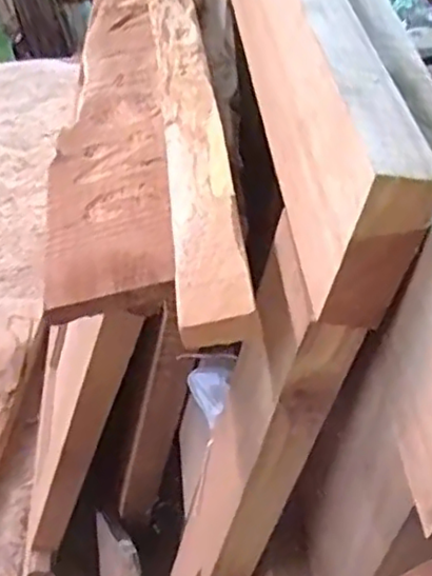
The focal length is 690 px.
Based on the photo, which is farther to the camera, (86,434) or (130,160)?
(86,434)

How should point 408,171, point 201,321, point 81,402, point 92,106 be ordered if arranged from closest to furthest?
1. point 408,171
2. point 201,321
3. point 92,106
4. point 81,402

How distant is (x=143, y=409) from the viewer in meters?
0.727

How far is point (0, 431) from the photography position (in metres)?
1.174

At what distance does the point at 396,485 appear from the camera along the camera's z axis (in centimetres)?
36.0

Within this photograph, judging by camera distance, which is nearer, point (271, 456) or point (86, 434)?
point (271, 456)

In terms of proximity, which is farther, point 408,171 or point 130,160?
point 130,160

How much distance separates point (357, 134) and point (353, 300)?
7.9cm

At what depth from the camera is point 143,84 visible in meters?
0.595

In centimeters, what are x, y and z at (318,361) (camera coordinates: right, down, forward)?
(5.6, 4.0, 37.7)

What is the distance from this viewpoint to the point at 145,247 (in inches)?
17.66

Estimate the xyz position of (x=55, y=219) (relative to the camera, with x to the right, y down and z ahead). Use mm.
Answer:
(-114, -48, 492)

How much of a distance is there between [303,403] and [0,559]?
832 mm

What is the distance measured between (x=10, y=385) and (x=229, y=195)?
0.913 metres

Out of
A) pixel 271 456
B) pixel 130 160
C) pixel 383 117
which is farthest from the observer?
pixel 130 160

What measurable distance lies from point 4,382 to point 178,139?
2.815ft

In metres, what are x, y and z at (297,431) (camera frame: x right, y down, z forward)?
(0.050, 0.087, 0.417)

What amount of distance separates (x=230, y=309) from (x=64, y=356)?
82.4 centimetres

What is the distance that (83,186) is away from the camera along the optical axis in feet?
1.689

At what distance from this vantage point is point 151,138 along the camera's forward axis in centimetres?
54.2

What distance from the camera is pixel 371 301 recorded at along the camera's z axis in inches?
13.37

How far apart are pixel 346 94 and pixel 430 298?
10.9 centimetres

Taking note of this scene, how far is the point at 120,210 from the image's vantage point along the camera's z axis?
48.8cm
